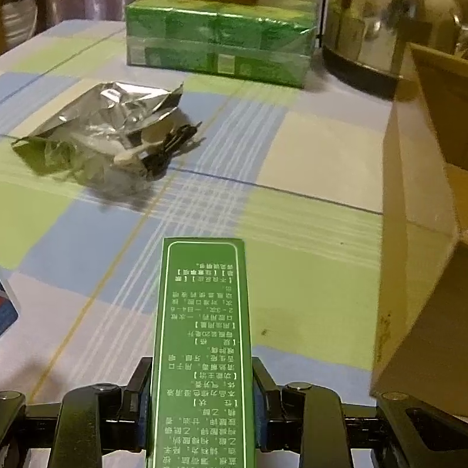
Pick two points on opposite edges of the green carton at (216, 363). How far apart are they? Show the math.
Actual size ≈ 2.8 cm
Edges: (152, 363), (252, 363)
Apparent size = 252 - 152 = 100 px
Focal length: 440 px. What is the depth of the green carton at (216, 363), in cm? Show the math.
Depth = focal length × actual size / apparent size = 440 × 2.8 / 100 = 12.3 cm
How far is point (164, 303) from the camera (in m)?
0.133
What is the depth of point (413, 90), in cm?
30.1
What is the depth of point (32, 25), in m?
1.418
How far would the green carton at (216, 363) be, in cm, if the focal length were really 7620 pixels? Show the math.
Depth = focal length × actual size / apparent size = 7620 × 2.8 / 100 = 213.4 cm
